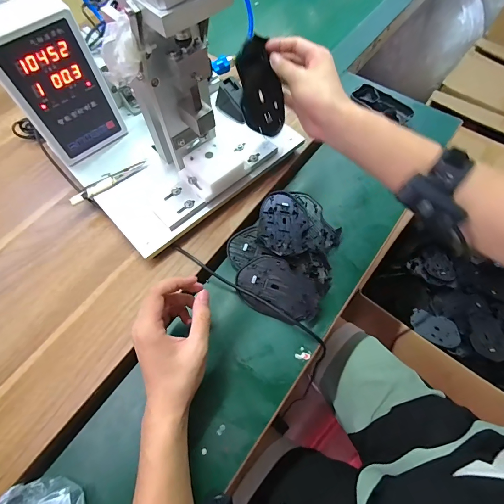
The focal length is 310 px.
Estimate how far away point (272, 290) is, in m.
0.421
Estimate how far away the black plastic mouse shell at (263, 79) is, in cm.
40.6
